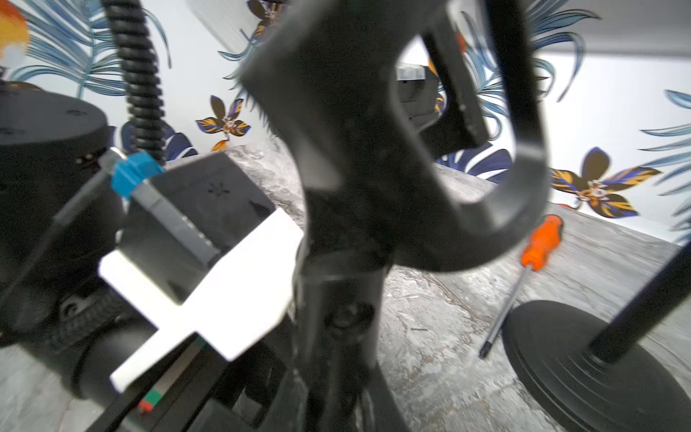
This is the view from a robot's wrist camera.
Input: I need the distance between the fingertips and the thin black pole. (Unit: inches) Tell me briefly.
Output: 8.7 inches from the fingertips.
